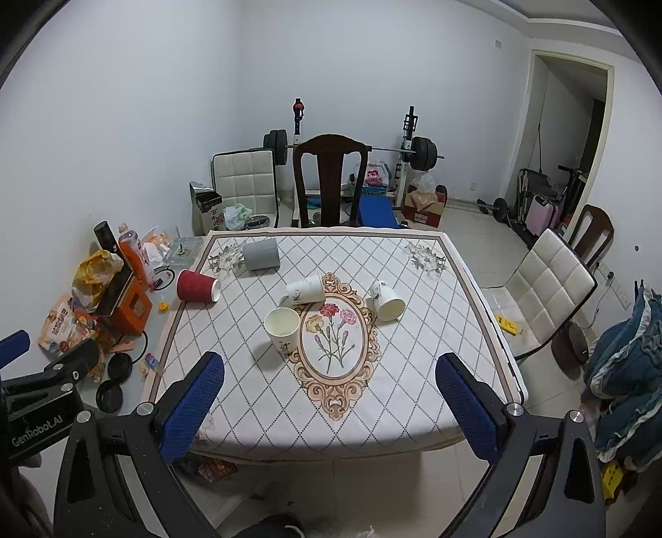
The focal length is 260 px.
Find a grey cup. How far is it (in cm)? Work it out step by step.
Pixel: (260, 255)
Edges: (258, 240), (263, 269)
Span in pixels = √((263 - 258)² + (269 - 240)²) = 29 px
Real span ≈ 8.6 cm
Depth = focal length × real span / span in pixels = 260 × 8.6 / 29 = 77.1 cm
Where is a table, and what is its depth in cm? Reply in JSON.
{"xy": [414, 431], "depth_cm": 43.1}
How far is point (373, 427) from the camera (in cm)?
44.2
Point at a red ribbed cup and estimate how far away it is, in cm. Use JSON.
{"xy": [197, 286], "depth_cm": 61.4}
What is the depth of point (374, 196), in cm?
217.1
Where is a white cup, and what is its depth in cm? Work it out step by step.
Pixel: (305, 290)
Edges: (286, 292), (323, 287)
Span in pixels = √((323 - 286)² + (292 - 287)²) = 37 px
Real span ≈ 9.3 cm
Depth = focal length × real span / span in pixels = 260 × 9.3 / 37 = 65.4 cm
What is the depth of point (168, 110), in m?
0.802
